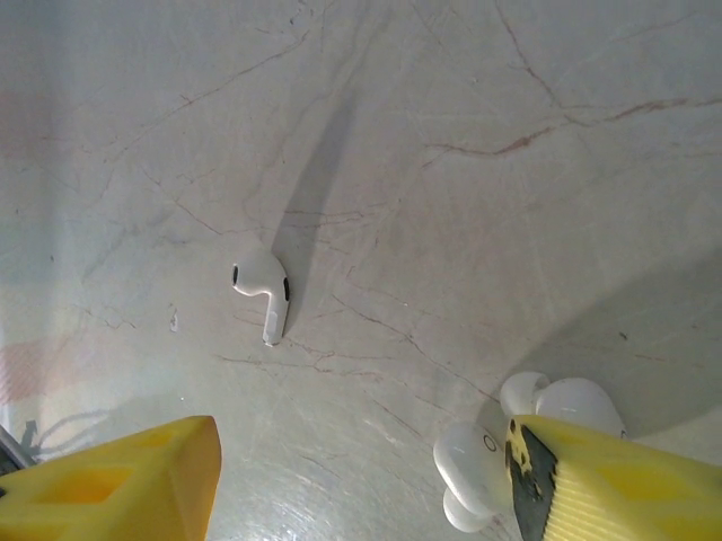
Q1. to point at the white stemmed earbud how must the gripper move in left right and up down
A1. Move 32 mm left and 5 mm up.

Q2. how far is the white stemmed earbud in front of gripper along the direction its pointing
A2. 57 mm.

